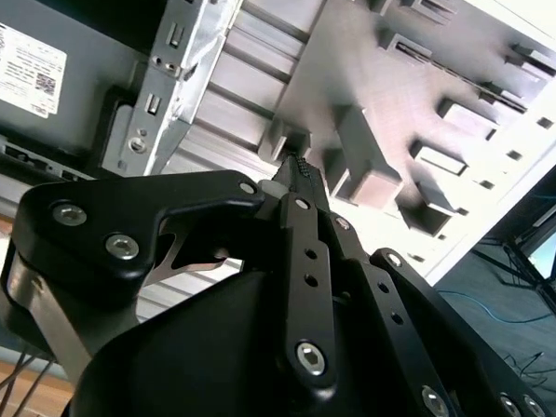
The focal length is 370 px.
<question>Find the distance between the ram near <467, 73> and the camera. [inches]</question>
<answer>13.2</answer>
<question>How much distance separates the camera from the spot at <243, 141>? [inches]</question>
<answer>15.1</answer>
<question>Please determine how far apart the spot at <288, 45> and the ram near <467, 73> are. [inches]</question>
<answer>6.6</answer>
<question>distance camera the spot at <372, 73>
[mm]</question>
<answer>337</answer>
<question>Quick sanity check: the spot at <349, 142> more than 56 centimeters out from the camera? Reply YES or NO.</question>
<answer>NO</answer>
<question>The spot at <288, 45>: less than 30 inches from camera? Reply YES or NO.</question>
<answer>YES</answer>
